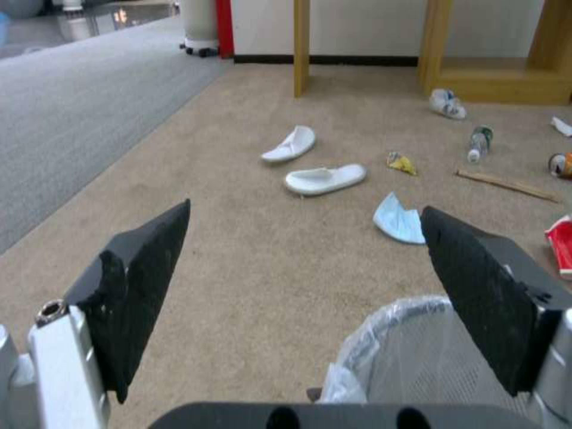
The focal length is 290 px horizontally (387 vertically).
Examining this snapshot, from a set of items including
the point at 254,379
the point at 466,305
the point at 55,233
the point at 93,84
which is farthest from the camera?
the point at 93,84

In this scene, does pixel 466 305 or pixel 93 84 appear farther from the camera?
pixel 93 84

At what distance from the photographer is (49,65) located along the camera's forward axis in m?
2.214

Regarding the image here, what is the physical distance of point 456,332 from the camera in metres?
0.230

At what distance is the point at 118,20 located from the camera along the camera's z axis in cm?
431.3

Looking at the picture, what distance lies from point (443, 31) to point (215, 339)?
1390mm

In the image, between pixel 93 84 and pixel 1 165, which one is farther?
pixel 93 84

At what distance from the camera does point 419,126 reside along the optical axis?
115.9cm

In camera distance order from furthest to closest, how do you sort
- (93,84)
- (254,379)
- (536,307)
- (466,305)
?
(93,84) > (254,379) > (466,305) > (536,307)

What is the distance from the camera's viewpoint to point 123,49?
2660mm

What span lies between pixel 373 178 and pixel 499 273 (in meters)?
0.830

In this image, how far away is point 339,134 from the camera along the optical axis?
1.129m

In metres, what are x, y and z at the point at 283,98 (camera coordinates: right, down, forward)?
(-0.030, -0.444, 1.468)

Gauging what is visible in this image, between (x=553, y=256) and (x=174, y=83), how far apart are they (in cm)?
183.5

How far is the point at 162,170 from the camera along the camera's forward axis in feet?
3.219

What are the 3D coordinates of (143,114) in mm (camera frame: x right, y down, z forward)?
(-703, -372, 1404)

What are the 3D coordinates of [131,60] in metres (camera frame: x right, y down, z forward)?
(-1.251, -0.930, 2.303)

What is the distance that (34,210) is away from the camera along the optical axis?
0.844 meters

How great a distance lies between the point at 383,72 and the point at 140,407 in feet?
5.846

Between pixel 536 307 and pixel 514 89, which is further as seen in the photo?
pixel 514 89

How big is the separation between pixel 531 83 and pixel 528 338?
1.609 meters

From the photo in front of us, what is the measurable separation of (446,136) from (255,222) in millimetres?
779

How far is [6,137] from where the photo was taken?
123.5cm
